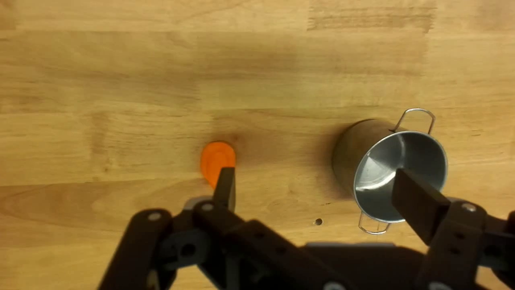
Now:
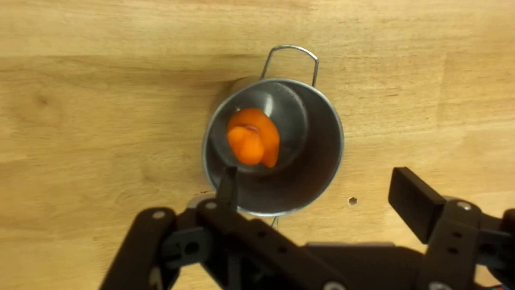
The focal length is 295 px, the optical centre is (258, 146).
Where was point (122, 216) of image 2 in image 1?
[270, 218]
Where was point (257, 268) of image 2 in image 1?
on the gripper
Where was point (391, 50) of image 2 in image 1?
[477, 102]
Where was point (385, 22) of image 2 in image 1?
[475, 82]
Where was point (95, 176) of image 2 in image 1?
[257, 189]
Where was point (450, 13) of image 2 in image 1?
out of view
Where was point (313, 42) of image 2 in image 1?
[420, 97]
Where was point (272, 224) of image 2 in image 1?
[373, 229]
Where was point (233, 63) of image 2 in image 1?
[362, 112]
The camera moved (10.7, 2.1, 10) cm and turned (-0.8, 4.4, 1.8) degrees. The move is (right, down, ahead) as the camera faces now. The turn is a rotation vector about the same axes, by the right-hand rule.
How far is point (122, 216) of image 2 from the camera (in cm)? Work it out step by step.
Match in image 1: (270, 218)
Lens distortion: small
With the camera's turn undone = (270, 218) rotated by (0.8, -4.4, -1.8) degrees = (250, 214)
Parallax in x = 250 − 122 = 128 px
Pixels from centre = 250 − 258 = -8 px
Depth = (focal length × move right − pixels from centre × move ahead) / parallax = (295 × 10.7 − (-8) × 10) / 128 = (3156.5 − (-80)) / 128 = 3236.5 / 128 = 25.3 cm
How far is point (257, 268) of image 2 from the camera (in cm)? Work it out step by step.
Match in image 1: it moves with the camera, so can't triangulate
Depth by eye ≈ 8.4 cm
